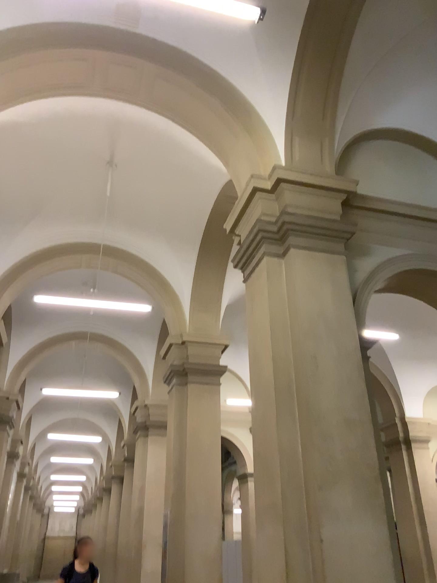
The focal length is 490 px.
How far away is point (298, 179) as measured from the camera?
4.64 m

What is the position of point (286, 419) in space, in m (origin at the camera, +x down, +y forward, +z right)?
(1.00, 3.76, 0.52)

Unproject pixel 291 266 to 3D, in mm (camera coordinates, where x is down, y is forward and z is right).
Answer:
(-204, 4219, 623)

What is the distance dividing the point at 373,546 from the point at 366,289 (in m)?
2.20

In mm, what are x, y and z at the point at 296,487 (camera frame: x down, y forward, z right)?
(1437, 3547, 557)

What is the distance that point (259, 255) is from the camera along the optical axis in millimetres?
4527

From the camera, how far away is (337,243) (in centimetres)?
448

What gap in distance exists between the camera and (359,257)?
472cm

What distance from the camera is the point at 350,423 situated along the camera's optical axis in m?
3.67

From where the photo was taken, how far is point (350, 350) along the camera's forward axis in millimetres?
4020

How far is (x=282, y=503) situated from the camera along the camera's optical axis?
355cm

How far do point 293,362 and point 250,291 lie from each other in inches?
36.5

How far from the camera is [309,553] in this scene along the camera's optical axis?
3330 millimetres

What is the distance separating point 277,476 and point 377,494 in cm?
72

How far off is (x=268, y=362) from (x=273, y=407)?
384mm

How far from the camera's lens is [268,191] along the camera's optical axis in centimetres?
462
